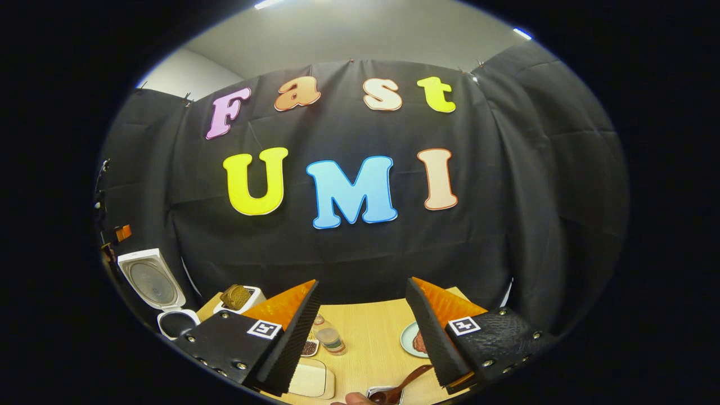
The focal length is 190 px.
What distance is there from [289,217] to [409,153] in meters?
0.58

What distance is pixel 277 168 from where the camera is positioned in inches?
26.80

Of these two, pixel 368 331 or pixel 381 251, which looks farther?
pixel 381 251

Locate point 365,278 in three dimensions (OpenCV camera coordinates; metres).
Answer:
(0.018, 0.351, 0.712)

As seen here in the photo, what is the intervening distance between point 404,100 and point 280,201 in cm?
76.5

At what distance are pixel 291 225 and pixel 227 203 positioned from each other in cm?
33.7

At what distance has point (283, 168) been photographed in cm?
68.5

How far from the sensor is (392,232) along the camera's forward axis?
710 mm

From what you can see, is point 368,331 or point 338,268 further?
point 338,268

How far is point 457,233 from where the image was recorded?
0.70m

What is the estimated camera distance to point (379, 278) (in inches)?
28.06

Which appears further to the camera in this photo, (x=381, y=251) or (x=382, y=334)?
(x=381, y=251)

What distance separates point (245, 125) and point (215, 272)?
0.85 metres

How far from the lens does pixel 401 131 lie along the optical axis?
70.3cm

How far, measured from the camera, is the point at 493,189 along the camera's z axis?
26.32 inches

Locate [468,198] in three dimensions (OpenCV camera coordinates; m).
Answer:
(0.476, -0.040, 0.701)

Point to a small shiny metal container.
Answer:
(382, 392)

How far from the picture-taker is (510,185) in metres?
0.60
